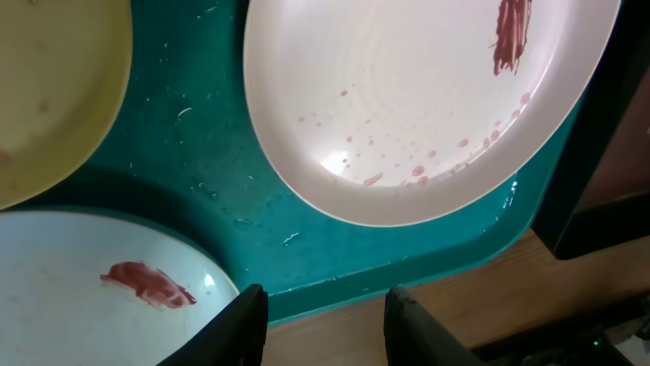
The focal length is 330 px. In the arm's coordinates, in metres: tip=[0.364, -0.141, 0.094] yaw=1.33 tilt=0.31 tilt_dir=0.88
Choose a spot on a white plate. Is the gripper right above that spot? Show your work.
White plate: at (398, 130)
Going straight down, the gripper lands at: (280, 168)
Offset right in the image ≈ 0.069 m
Offset up in the image ≈ 0.003 m
Image right, in the arm's axes = (cos(yaw), sin(yaw)) = (cos(1.33), sin(1.33)) = (0.238, 0.971)
Image up, in the arm's axes = (-sin(yaw), cos(yaw)) = (-0.971, 0.238)
Move = offset right × image right + offset up × image up = 0.069 × (0.238, 0.971) + 0.003 × (-0.971, 0.238) = (0.014, 0.068) m
New position = tip + move = (0.364, -0.141) + (0.014, 0.068) = (0.378, -0.073) m
Distance to move = √(0.014² + 0.068²) = 0.069 m
Lined up (within 0.02 m)? 0.069 ≥ 0.02, so no
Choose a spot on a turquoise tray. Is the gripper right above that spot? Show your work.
Turquoise tray: at (177, 171)
Going straight down, the gripper lands at: (280, 168)
Offset right in the image ≈ -0.050 m
Offset up in the image ≈ -0.006 m
Image right, in the arm's axes = (cos(yaw), sin(yaw)) = (cos(1.33), sin(1.33)) = (0.238, 0.971)
Image up, in the arm's axes = (-sin(yaw), cos(yaw)) = (-0.971, 0.238)
Move = offset right × image right + offset up × image up = -0.050 × (0.238, 0.971) + (-0.006) × (-0.971, 0.238) = (-0.006, -0.050) m
New position = tip + move = (0.364, -0.141) + (-0.006, -0.050) = (0.358, -0.191) m
Distance to move = √((-0.006)² + (-0.050)²) = 0.050 m
Lined up (within 0.02 m)? 0.050 ≥ 0.02, so no
